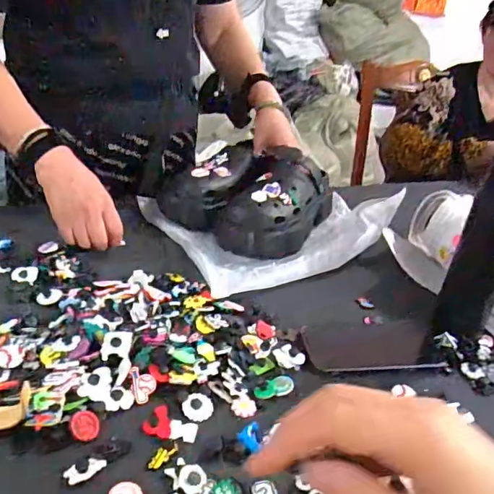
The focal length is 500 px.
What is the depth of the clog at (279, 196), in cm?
80.0
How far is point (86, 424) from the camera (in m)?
0.44
